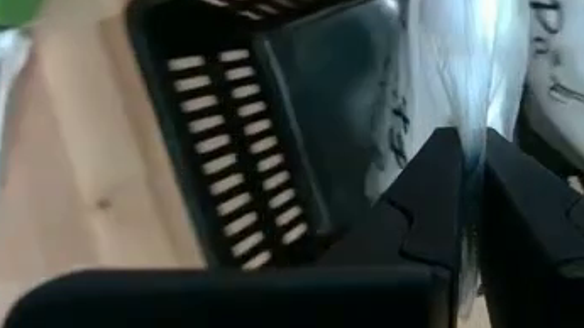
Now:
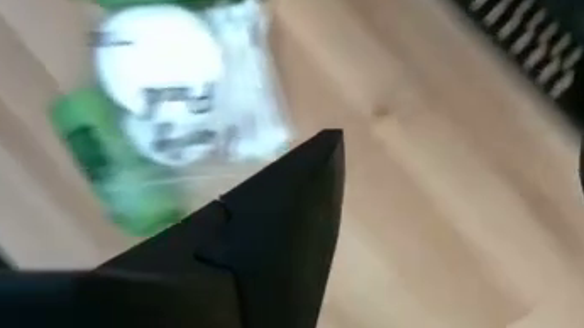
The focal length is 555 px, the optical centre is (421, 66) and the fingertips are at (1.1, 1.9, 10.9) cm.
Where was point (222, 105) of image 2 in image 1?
out of view
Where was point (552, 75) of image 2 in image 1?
[251, 248]
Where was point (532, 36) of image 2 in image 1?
[254, 198]
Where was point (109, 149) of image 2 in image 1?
out of view
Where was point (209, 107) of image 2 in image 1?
out of view
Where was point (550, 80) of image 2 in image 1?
[247, 254]
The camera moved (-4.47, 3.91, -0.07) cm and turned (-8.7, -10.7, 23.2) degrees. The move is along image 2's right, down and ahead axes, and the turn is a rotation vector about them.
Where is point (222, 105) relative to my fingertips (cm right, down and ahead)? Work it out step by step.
In image 1: out of view, so can't triangulate
Depth by eye ≈ 26.0 cm
Right of the camera = (x - centre x) * depth / focal length = (222 - 421) * 26.0 / 555 = -9.3 cm
Down from the camera = (y - centre y) * depth / focal length = (105 - 66) * 26.0 / 555 = 1.8 cm
From the fingertips = (right, down, depth) - fingertips = (-9.3, 1.8, 26.0) - (1.1, 1.9, 10.9) = (-10.4, -0.1, 15.1) cm
Between the fingers? no
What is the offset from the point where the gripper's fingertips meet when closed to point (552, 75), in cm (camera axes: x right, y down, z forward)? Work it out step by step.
In image 1: (251, 248)
Lens distortion: small
Corrected for the turn = (251, 248) rotated by (8.7, 10.7, -23.2) degrees = (424, 185)
Shift in x = 424 - 552 = -128 px
Pixels from centre = 424 - 421 = 3 px
Depth = (focal length * move right - pixels from centre * move ahead) / shift = (555 * (-4.47) - 3 * (-0.07)) / (-128) = (-2480.85 - (-0.21)) / (-128) = -2480.64 / (-128) = 19.4 cm
Right of the camera = (x - centre x) * depth / focal length = (552 - 421) * 19.4 / 555 = 4.6 cm
Down from the camera = (y - centre y) * depth / focal length = (75 - 66) * 19.4 / 555 = 0.3 cm
From the fingertips = (right, down, depth) - fingertips = (4.6, 0.3, 19.4) - (1.1, 1.9, 10.9) = (3.5, -1.6, 8.5) cm
Between the fingers? no
